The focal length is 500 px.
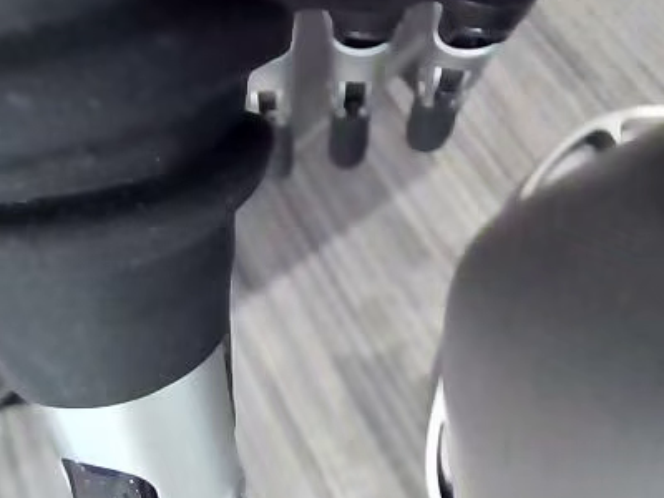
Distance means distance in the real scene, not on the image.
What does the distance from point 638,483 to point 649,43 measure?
598 millimetres

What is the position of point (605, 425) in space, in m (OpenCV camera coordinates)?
(0.057, 0.037, 0.111)

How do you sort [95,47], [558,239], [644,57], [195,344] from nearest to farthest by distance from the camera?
[95,47]
[195,344]
[558,239]
[644,57]

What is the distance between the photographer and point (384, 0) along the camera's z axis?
62 millimetres

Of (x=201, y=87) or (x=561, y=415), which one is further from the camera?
(x=561, y=415)

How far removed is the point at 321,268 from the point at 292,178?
13.6 centimetres

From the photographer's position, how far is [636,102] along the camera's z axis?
557 millimetres

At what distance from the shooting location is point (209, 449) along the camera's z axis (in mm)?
78

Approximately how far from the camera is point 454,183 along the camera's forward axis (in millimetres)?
627

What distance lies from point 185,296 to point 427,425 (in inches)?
24.15

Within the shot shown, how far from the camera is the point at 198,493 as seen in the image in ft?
0.259

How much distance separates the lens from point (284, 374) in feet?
2.302

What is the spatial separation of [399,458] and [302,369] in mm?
162

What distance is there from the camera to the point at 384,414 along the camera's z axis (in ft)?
2.117

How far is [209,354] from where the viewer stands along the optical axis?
0.238 ft

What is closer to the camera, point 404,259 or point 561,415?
point 561,415

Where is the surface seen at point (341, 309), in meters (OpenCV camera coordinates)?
(0.012, 0.080, 0.676)

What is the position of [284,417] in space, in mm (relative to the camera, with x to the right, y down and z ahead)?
(-64, 229, 697)

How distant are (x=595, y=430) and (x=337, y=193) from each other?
589mm

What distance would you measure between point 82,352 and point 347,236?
621 mm

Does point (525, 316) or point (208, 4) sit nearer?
point (208, 4)

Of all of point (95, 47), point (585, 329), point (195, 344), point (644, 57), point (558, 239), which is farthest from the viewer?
point (644, 57)

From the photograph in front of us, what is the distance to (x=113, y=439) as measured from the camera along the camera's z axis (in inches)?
2.67
